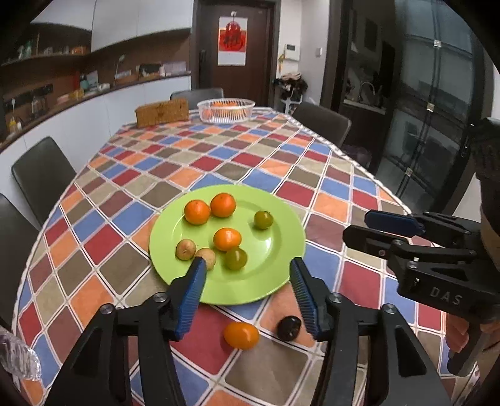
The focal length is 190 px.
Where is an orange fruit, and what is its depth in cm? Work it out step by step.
Position in the image: (222, 205)
Endpoints: (210, 205), (236, 205)
Apparent size = 236 - 210 = 26 px
True size ~ 3.9 cm
Depth = focal length * true size / apparent size = 190 * 3.9 / 26 = 28.5 cm
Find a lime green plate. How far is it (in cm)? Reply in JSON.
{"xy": [269, 248], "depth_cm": 26.3}
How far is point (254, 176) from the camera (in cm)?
41.6
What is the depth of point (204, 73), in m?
1.772
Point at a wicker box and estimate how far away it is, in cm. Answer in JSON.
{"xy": [174, 110], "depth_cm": 74.5}
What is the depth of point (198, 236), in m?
0.274
